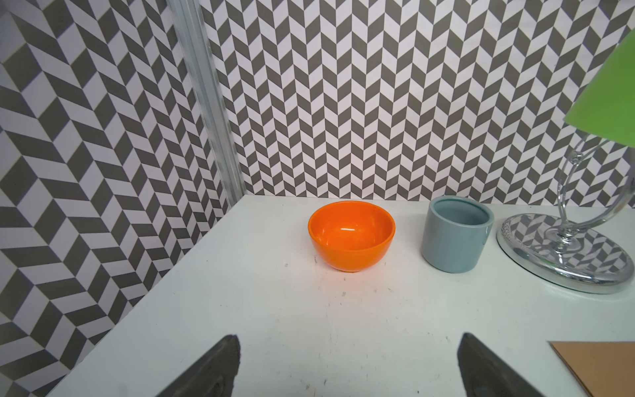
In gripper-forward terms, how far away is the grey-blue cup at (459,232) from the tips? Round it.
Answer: 17 cm along the approach axis.
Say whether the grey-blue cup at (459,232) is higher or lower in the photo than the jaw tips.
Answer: The grey-blue cup at (459,232) is higher in the photo.
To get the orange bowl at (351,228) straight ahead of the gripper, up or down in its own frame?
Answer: It's down.
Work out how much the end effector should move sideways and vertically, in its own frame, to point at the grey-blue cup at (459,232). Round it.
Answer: Shift 16 cm right and 6 cm down.
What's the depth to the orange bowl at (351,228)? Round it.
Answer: Depth: 38 cm.
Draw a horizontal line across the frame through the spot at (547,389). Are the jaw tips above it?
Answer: Yes.
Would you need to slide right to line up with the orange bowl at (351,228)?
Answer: Yes.
